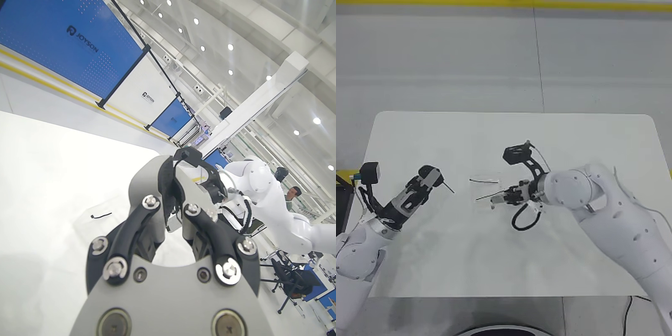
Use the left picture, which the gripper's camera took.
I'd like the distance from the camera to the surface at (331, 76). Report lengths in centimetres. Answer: About 284.2 centimetres.
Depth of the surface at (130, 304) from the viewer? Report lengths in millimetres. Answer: Around 48 millimetres.
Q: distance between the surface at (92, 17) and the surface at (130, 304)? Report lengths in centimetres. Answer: roughly 220.7 centimetres
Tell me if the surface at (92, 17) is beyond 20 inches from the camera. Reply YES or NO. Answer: YES
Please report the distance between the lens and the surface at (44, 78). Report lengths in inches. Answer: Around 62.8 inches.
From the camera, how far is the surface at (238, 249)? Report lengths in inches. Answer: Looks like 2.7 inches.
